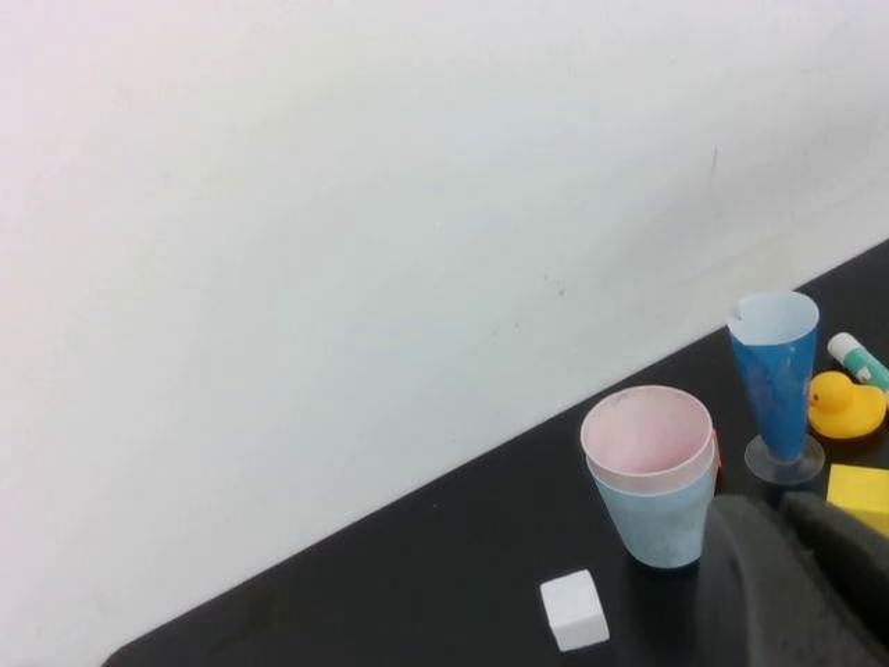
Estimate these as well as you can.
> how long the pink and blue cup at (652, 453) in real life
Maybe 12.6 centimeters.
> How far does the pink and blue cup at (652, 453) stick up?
It stands 11.2 centimeters high.
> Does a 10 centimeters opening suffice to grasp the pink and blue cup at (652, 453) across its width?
yes
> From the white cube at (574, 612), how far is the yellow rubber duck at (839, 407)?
About 24.8 centimeters.
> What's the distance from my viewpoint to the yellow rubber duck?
I'd say 61.3 centimeters.
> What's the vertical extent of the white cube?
It's 2.9 centimeters tall.
